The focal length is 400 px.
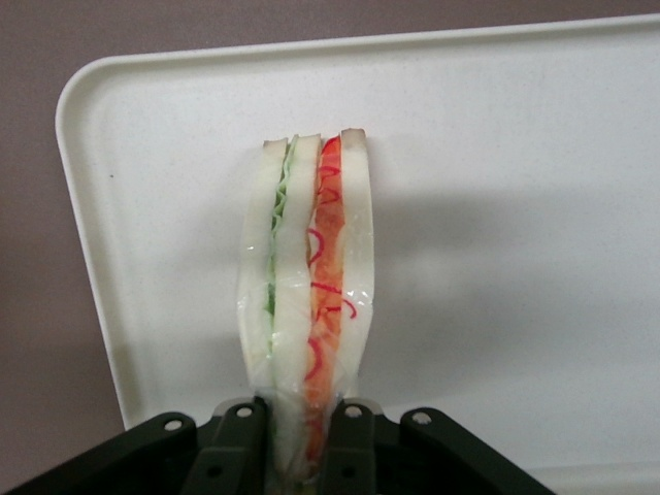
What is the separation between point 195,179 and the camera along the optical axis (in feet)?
0.665

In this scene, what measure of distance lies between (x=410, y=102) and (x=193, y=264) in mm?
139

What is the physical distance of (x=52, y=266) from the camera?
0.708ft

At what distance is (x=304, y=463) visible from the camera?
4.65 inches

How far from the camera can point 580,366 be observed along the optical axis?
0.758 feet

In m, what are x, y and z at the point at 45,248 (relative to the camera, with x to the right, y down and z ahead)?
(-0.154, -0.003, 0.213)

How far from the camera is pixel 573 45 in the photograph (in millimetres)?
189

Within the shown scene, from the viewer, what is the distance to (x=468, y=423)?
0.786 feet

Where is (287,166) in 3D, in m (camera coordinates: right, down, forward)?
(-0.020, -0.039, 0.179)

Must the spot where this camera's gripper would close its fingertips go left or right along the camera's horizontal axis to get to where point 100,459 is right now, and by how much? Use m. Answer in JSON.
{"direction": "left", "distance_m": 0.044}

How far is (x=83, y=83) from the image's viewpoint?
18.4cm

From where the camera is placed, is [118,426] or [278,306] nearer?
[278,306]

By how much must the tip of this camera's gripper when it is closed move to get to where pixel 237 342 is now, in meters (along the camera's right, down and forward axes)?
(-0.041, -0.002, 0.061)

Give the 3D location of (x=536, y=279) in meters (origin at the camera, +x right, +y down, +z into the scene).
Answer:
(0.111, 0.015, 0.218)

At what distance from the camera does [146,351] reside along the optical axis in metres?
0.225

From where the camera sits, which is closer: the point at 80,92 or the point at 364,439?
the point at 364,439

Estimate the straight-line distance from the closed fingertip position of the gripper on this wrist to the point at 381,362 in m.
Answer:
0.077

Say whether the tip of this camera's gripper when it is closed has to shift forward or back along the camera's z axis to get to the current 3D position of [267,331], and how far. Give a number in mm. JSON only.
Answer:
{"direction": "back", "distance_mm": 27}

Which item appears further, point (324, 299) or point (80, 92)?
point (80, 92)

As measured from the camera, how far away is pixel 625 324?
0.225 m

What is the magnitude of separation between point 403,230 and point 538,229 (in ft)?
0.236

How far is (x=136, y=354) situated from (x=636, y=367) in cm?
28.8

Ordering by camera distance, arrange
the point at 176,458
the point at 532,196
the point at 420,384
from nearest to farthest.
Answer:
the point at 176,458 → the point at 532,196 → the point at 420,384

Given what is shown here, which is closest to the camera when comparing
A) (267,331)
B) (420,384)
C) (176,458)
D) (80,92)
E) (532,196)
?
(176,458)

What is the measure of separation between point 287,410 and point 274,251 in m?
0.058

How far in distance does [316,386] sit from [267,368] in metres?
0.017
